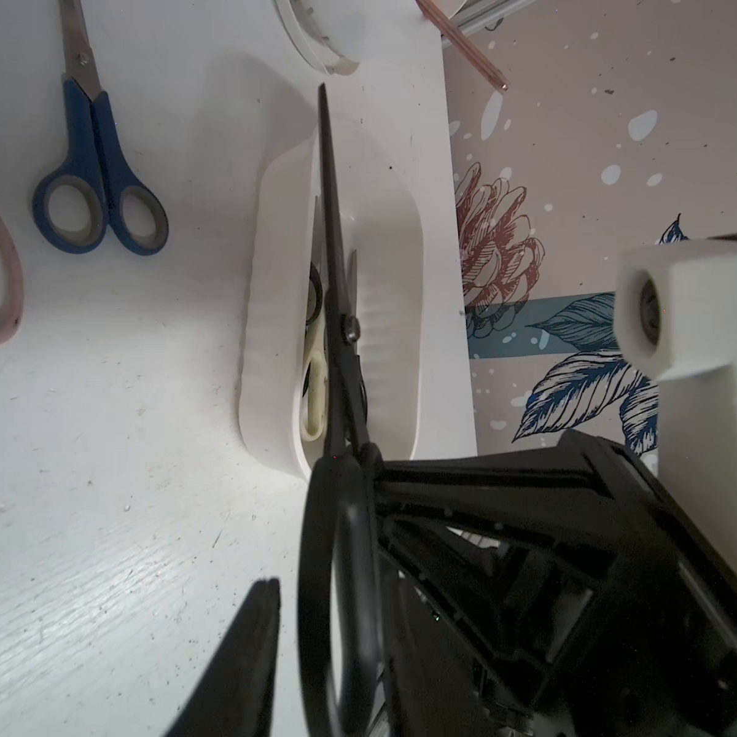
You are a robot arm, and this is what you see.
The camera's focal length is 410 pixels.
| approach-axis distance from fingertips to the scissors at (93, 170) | 6.4 in. |
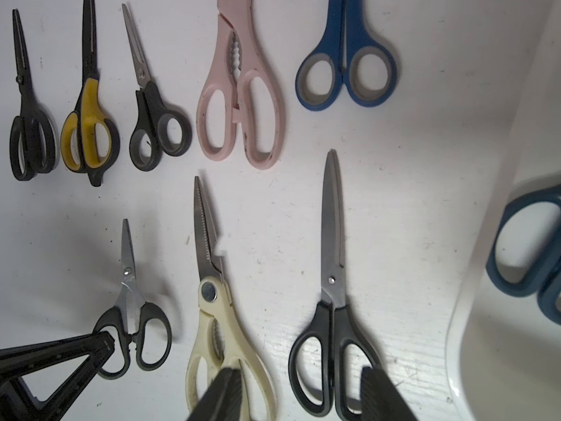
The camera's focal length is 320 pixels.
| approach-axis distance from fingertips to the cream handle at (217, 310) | 4.9 in. |
